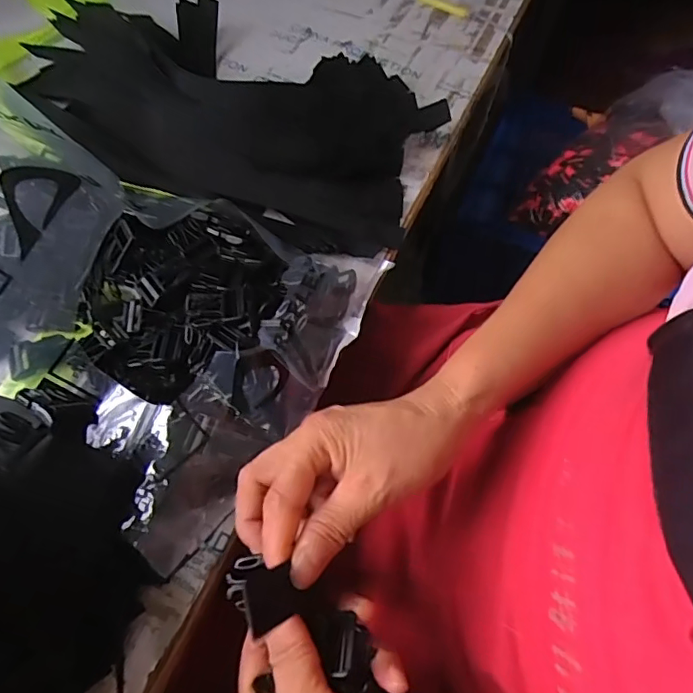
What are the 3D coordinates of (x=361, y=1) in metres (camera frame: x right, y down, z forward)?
(0.019, -0.441, 0.660)

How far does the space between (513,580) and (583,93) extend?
1.179m

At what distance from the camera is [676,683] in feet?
0.665

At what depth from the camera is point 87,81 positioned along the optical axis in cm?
54.2

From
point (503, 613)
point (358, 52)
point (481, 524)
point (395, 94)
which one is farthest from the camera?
point (358, 52)

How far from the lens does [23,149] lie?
0.494 meters

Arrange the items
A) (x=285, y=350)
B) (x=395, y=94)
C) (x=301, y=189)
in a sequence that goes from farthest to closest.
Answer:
(x=395, y=94)
(x=301, y=189)
(x=285, y=350)

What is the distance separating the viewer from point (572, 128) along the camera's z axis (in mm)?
801

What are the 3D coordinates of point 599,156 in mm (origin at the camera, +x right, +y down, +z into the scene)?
(327, -245, 665)

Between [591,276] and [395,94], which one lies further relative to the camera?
[395,94]

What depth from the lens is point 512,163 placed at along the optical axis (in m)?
0.781

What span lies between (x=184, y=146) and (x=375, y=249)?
0.660 ft

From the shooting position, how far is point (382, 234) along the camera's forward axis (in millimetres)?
472

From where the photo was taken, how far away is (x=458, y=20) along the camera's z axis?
0.645m

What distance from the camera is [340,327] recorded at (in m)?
0.411

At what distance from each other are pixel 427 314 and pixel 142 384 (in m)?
0.257

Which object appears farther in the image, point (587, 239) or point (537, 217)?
point (537, 217)

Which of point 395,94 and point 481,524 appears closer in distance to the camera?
point 481,524

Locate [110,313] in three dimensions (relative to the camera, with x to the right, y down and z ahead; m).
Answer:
(-0.191, -0.026, 0.422)

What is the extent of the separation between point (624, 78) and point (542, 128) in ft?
1.620

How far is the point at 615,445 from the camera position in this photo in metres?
0.260

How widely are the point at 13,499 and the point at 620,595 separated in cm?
30.3

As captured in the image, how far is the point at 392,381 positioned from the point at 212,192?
234mm
